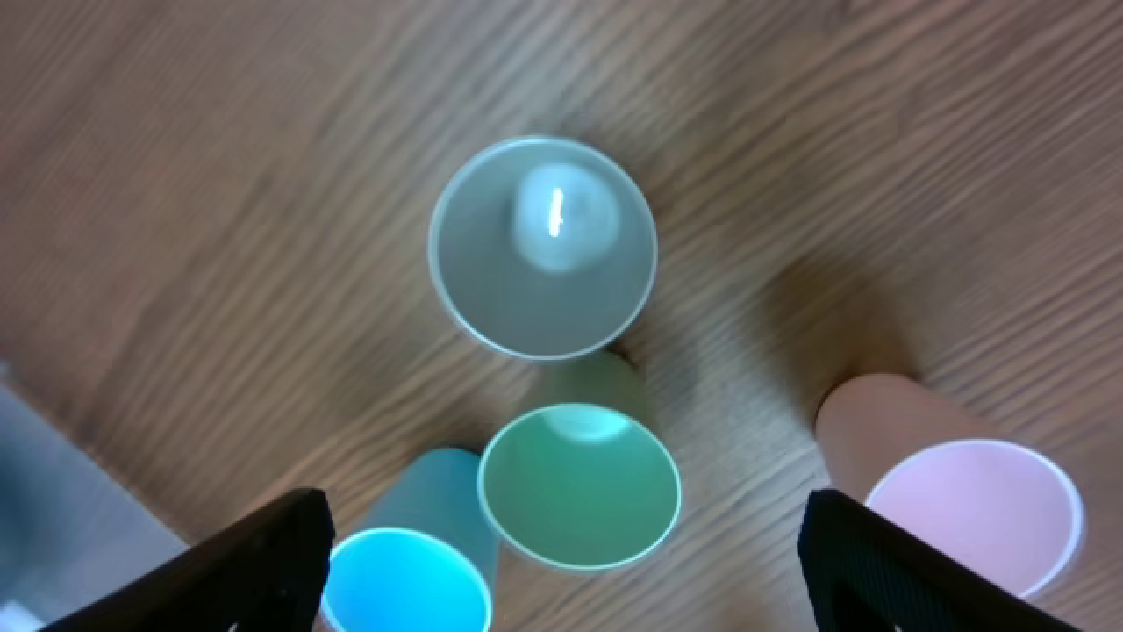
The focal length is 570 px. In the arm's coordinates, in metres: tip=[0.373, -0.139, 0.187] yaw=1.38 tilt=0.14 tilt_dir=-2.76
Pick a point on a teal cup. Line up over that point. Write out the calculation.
Teal cup: pixel (579, 473)
Going straight down, the gripper lands at: (588, 273)
Error right in the image ≈ -0.002 m
Error up in the image ≈ -0.095 m
Image right, in the arm's axes = (cos(yaw), sin(yaw)) = (cos(1.38), sin(1.38)) = (0.190, 0.982)
Image up, in the arm's axes = (-sin(yaw), cos(yaw)) = (-0.982, 0.190)
Move = error right × image right + error up × image up = -0.002 × (0.190, 0.982) + (-0.095) × (-0.982, 0.190) = (0.093, -0.020) m
Target = tip + move = (0.373, -0.139) + (0.093, -0.020) = (0.466, -0.159) m
Distance to move = √(0.093² + (-0.020)²) = 0.095 m
Lined up before moving (within 0.02 m)? 0.095 ≥ 0.02, so no
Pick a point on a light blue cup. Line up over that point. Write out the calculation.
Light blue cup: pixel (414, 564)
Going straight down, the gripper lands at: (588, 273)
Error right in the image ≈ -0.087 m
Error up in the image ≈ -0.152 m
Image right, in the arm's axes = (cos(yaw), sin(yaw)) = (cos(1.38), sin(1.38)) = (0.190, 0.982)
Image up, in the arm's axes = (-sin(yaw), cos(yaw)) = (-0.982, 0.190)
Move = error right × image right + error up × image up = -0.087 × (0.190, 0.982) + (-0.152) × (-0.982, 0.190) = (0.133, -0.114) m
Target = tip + move = (0.373, -0.139) + (0.133, -0.114) = (0.506, -0.253) m
Distance to move = √(0.133² + (-0.114)²) = 0.175 m
Lined up before moving (within 0.02 m)? 0.175 ≥ 0.02, so no
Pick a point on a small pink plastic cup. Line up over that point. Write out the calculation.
Small pink plastic cup: pixel (969, 490)
Going straight down, the gripper lands at: (588, 273)
Error right in the image ≈ 0.153 m
Error up in the image ≈ -0.072 m
Image right, in the arm's axes = (cos(yaw), sin(yaw)) = (cos(1.38), sin(1.38)) = (0.190, 0.982)
Image up, in the arm's axes = (-sin(yaw), cos(yaw)) = (-0.982, 0.190)
Move = error right × image right + error up × image up = 0.153 × (0.190, 0.982) + (-0.072) × (-0.982, 0.190) = (0.100, 0.137) m
Target = tip + move = (0.373, -0.139) + (0.100, 0.137) = (0.473, -0.002) m
Distance to move = √(0.100² + 0.137²) = 0.170 m
Lined up before moving (within 0.02 m)? 0.170 ≥ 0.02, so no
